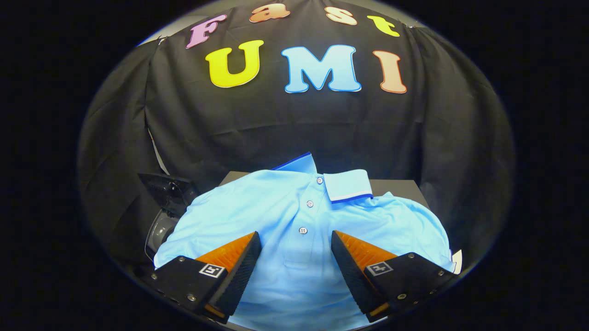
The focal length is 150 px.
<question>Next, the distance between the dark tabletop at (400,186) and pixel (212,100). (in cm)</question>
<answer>85.9 cm</answer>
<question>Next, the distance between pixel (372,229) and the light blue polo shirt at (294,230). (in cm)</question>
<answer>8.9 cm</answer>
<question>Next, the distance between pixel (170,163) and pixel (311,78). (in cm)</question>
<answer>99.6 cm</answer>
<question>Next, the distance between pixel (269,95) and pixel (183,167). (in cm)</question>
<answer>72.6 cm</answer>
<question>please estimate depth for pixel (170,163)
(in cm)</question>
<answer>71.0 cm</answer>
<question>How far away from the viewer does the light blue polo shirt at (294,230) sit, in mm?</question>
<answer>153 mm</answer>
